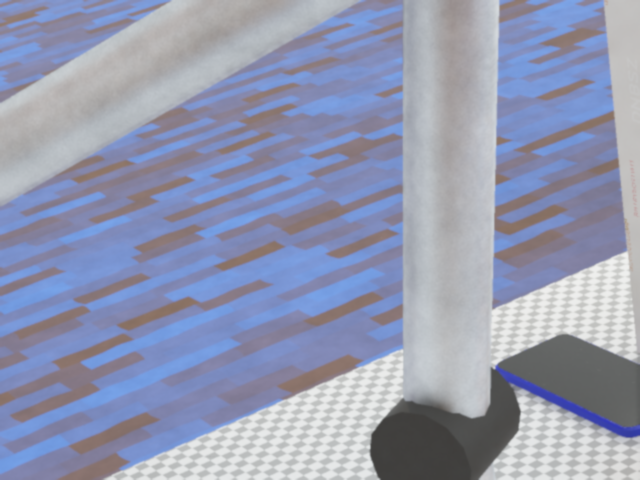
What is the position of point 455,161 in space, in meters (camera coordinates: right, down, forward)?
(0.071, -0.041, 0.971)

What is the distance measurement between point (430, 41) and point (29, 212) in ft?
9.939

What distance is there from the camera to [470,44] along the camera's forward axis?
3.097 feet

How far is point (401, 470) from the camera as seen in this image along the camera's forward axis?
1.056m

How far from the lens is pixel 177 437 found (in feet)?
9.407

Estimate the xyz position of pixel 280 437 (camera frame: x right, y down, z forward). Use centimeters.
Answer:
(-2.8, 14.0, 132.0)

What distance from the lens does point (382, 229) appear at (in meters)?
3.522

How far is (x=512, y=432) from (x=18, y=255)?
269.5 centimetres

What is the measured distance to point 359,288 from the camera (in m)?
3.285

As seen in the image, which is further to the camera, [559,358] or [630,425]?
[559,358]

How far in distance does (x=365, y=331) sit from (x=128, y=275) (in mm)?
586

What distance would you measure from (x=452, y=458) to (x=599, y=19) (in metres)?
3.644

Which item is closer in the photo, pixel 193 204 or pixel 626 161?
pixel 626 161

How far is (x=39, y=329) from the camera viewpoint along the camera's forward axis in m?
3.329

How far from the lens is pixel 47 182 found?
4059 mm

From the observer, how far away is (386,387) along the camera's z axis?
1.367 meters

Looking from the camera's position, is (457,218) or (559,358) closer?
(457,218)
